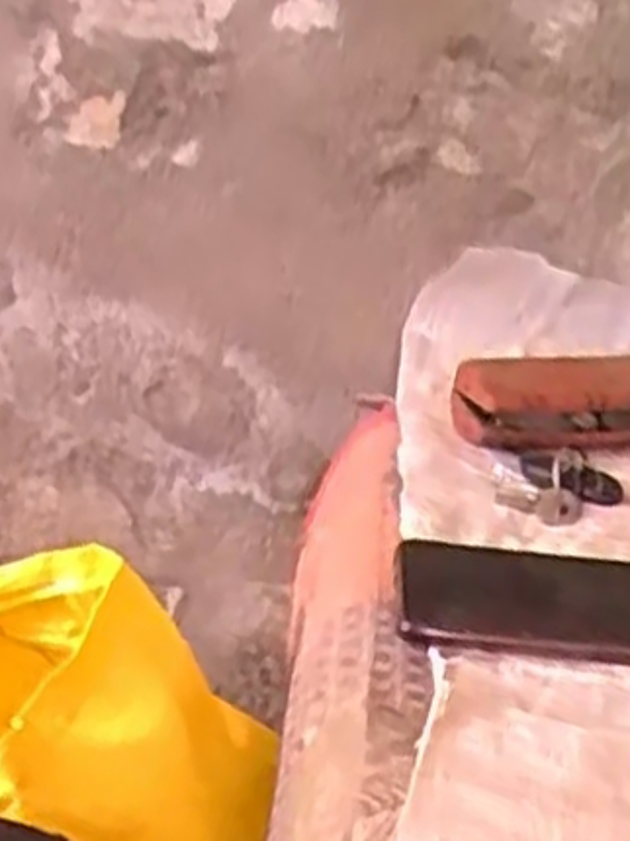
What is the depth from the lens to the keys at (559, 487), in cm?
69.6
